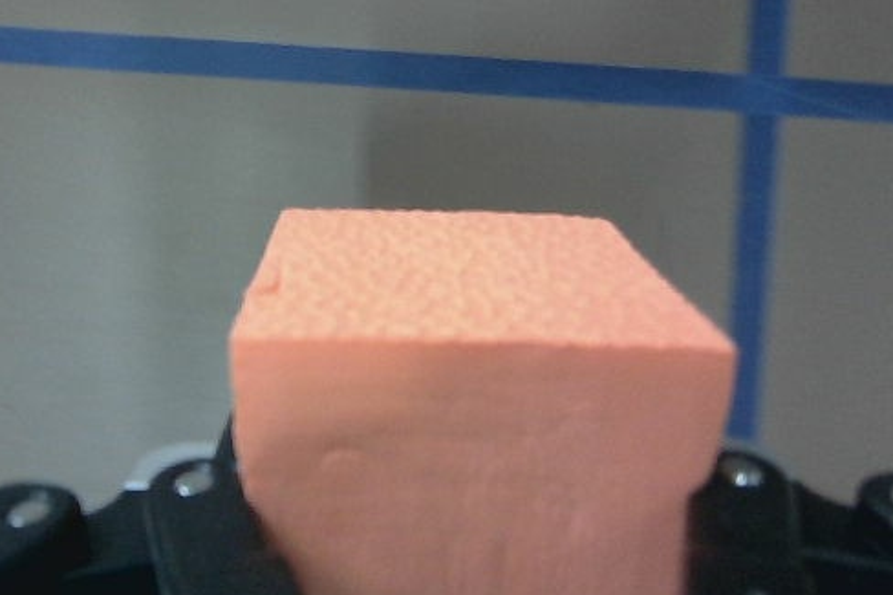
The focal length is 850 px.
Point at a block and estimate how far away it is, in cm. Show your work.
Position in the image: (482, 400)
Endpoints: (235, 420), (723, 420)
Apparent span = 723 - 235 = 488 px
Real span: about 6.2 cm
Distance from the camera = focal length * real span / apparent span = 850 * 6.2 / 488 = 10.8 cm
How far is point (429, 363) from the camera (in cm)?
10.6
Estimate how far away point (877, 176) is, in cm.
22.6
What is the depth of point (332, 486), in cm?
10.8
